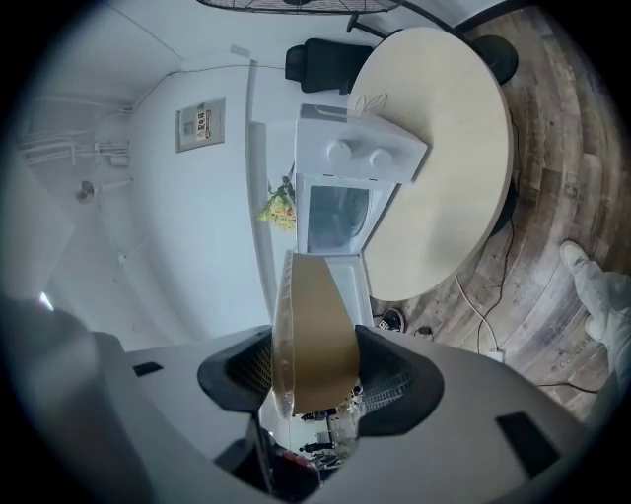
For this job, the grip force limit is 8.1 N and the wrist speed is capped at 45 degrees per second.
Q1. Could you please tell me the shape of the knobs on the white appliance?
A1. Round

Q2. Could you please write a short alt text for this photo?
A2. A gripper holds a flat golden-brown item near an open white microwave on a pale table.

Q3. Give me the depth of the microwave near <344, 191>. In centimetres, please. Round it. Tell me briefly.
A3. It's 60 cm away.

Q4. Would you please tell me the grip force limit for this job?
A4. 8.1 N

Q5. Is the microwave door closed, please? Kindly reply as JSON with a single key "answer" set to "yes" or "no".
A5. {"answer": "no"}

